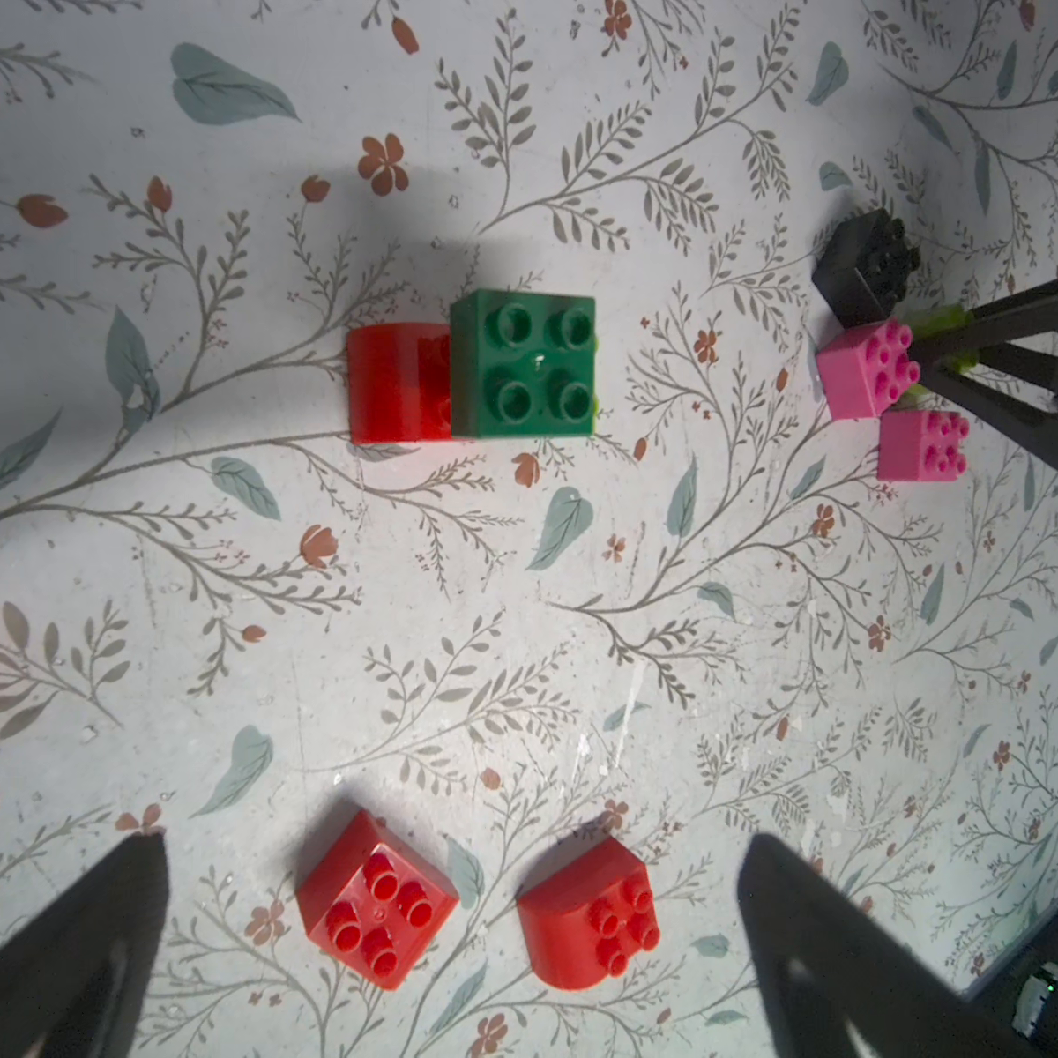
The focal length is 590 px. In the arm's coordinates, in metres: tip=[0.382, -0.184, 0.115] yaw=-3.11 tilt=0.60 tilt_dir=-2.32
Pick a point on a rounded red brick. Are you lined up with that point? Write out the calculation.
Rounded red brick: pixel (391, 396)
Going straight down, the gripper lands at: (307, 685)
Error right in the picture ≈ 0.021 m
Error up in the picture ≈ 0.081 m
Picture right, in the arm's axes = (cos(yaw), sin(yaw)) = (cos(-3.11), sin(-3.11)) = (-1.000, -0.032)
Picture up, in the arm's axes = (-sin(yaw), cos(yaw)) = (0.032, -1.000)
Move = error right × picture right + error up × picture up = 0.021 × (-1.000, -0.032) + 0.081 × (0.032, -1.000) = (-0.018, -0.082) m
Target = tip + move = (0.382, -0.184) + (-0.018, -0.082) = (0.364, -0.266) m
Length of the move = √((-0.018)² + (-0.082)²) = 0.084 m
Lined up (within 0.02 m)? 0.084 ≥ 0.02, so no
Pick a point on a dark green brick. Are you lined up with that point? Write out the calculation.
Dark green brick: pixel (519, 374)
Going straight down, the gripper lands at: (307, 685)
Error right in the picture ≈ 0.038 m
Error up in the picture ≈ 0.082 m
Picture right, in the arm's axes = (cos(yaw), sin(yaw)) = (cos(-3.11), sin(-3.11)) = (-1.000, -0.032)
Picture up, in the arm's axes = (-sin(yaw), cos(yaw)) = (0.032, -1.000)
Move = error right × picture right + error up × picture up = 0.038 × (-1.000, -0.032) + 0.082 × (0.032, -1.000) = (-0.035, -0.083) m
Target = tip + move = (0.382, -0.184) + (-0.035, -0.083) = (0.347, -0.267) m
Length of the move = √((-0.035)² + (-0.083)²) = 0.090 m
Lined up (within 0.02 m)? 0.090 ≥ 0.02, so no
